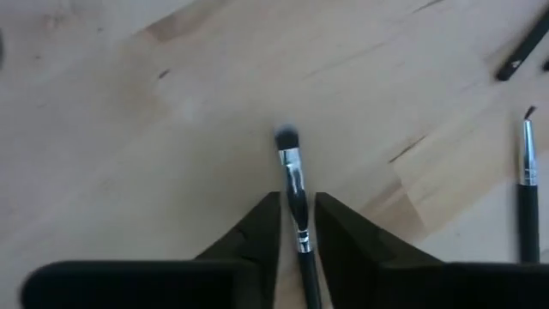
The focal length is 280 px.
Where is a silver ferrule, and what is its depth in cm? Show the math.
Location: (528, 163)
Edge pixels: (525, 119), (528, 184)
Apparent size = √((528 - 525)² + (184 - 119)²) = 65 px
Real size ≈ 2.6 cm
Distance from the camera = focal length × real size / apparent size = 280 × 2.6 / 65 = 11.2 cm
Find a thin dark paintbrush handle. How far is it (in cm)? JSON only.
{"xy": [528, 221], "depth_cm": 11.0}
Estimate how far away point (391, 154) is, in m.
0.099
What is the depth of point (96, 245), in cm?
8.6
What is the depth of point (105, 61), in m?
0.080
